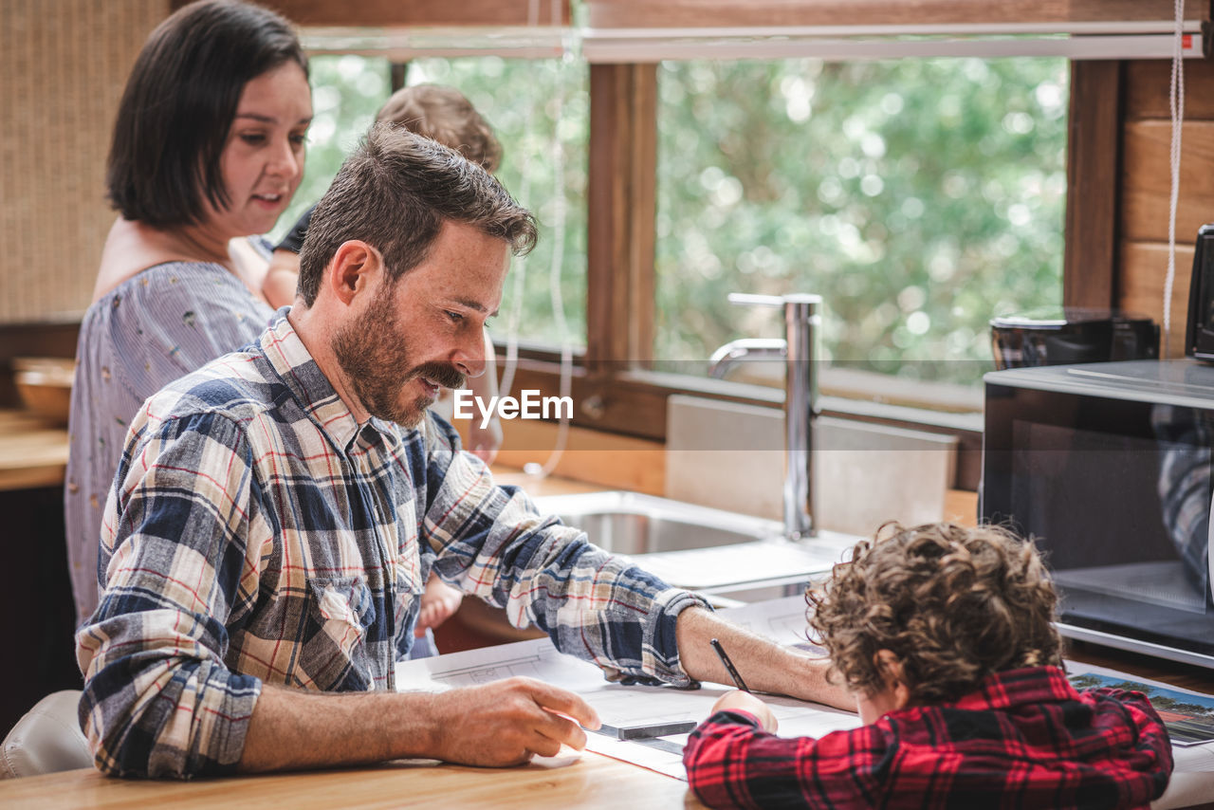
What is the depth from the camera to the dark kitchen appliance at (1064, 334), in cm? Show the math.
Edges: (992, 341), (1159, 329)
Physical span parallel to the image plane ≈ 16.1 cm
Span in pixels = √((1159 − 992)² + (341 − 329)²) = 167 px
Focal length ≈ 2700 px
Distance = focal length × physical span ÷ span in pixels = 2700 × 16.1 ÷ 167 = 260.3 cm
